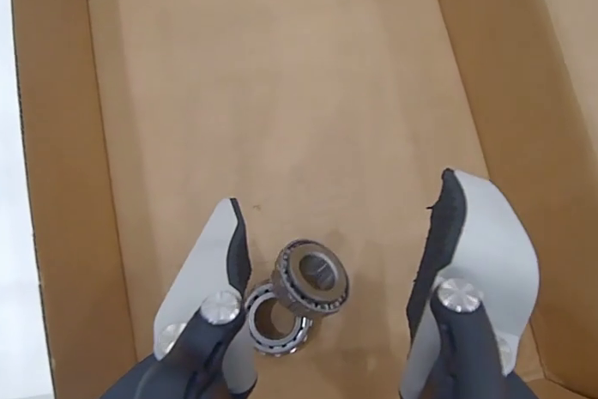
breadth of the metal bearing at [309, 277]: 36 mm
